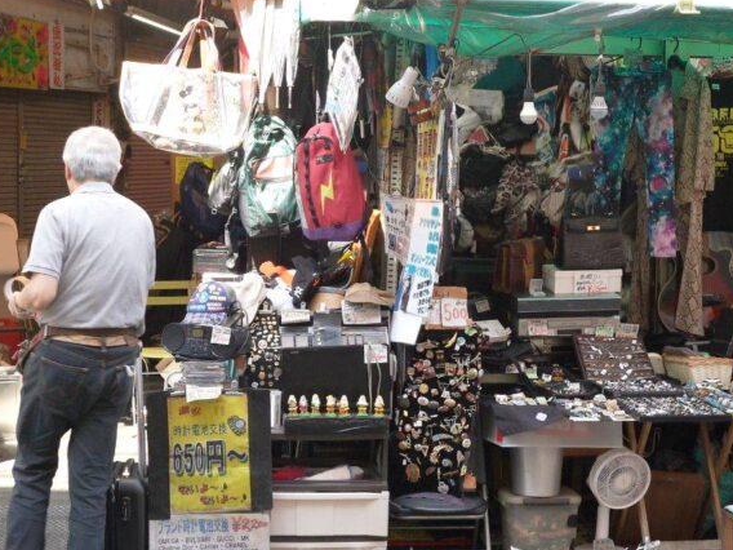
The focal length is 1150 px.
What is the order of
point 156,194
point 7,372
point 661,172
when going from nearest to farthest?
1. point 661,172
2. point 7,372
3. point 156,194

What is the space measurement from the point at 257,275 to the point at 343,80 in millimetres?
1171

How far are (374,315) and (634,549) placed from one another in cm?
195

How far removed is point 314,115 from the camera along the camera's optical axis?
6.90 metres

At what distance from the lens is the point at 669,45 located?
24.1 ft

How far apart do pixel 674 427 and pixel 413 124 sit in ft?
8.04

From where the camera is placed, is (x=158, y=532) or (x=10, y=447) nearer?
(x=158, y=532)

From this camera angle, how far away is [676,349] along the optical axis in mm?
6963

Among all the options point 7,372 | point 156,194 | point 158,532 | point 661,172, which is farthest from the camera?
point 156,194

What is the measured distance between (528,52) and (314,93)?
1.29 m

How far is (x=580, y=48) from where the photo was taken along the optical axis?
710 cm

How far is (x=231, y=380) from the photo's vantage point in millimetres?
5994

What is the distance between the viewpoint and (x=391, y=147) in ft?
22.1

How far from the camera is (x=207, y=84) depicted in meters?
6.16

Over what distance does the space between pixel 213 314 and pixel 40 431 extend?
3.51 ft

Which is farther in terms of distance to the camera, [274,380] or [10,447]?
[10,447]

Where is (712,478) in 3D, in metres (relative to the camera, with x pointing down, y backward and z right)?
(1.16, -6.47, 1.96)

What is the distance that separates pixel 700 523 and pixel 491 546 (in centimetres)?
129

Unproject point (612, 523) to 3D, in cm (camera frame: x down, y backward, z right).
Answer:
(144, -670, 143)

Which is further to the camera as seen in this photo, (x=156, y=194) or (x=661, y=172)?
(x=156, y=194)

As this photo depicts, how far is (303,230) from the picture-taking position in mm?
6424

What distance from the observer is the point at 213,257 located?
6.72 meters

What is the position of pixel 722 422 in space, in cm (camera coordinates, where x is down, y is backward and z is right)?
(87, -666, 208)
